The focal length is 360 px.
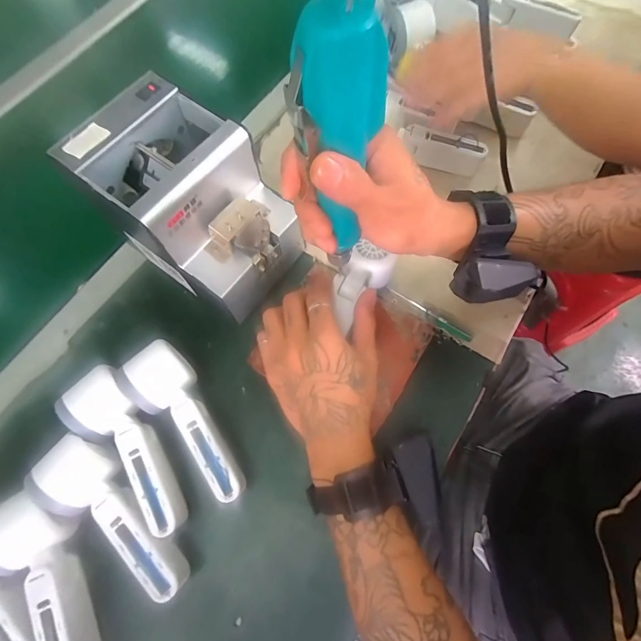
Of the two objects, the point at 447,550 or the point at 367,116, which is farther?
the point at 447,550

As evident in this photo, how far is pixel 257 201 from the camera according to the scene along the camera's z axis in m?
0.366

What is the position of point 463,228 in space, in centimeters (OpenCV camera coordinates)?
(11.0, -7.0, 27.4)

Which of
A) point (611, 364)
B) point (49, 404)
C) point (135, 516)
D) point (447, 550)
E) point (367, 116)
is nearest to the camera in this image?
point (367, 116)

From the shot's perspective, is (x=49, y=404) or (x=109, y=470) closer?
(x=109, y=470)

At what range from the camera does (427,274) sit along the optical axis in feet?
1.294

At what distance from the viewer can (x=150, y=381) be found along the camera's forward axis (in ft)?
1.089

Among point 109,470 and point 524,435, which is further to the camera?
point 524,435

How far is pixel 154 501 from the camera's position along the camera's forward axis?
31.2cm

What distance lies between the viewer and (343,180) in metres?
0.207

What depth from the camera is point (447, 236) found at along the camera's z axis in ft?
0.890

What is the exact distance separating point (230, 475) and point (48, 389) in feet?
0.724

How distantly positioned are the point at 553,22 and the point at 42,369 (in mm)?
734

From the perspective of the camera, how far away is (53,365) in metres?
0.386

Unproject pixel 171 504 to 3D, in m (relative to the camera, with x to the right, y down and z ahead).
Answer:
(-0.132, 0.163, 0.319)

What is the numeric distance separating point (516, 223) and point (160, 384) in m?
0.340

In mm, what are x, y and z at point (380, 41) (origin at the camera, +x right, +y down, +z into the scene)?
(28, -129, 167)

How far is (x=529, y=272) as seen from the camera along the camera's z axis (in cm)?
29.1

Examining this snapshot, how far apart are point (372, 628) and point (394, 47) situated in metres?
0.602

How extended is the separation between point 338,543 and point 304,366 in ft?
0.460

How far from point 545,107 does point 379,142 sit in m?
0.276

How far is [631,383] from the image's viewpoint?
104.5cm

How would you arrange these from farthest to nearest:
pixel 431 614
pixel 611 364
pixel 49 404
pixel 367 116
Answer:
pixel 611 364
pixel 49 404
pixel 431 614
pixel 367 116
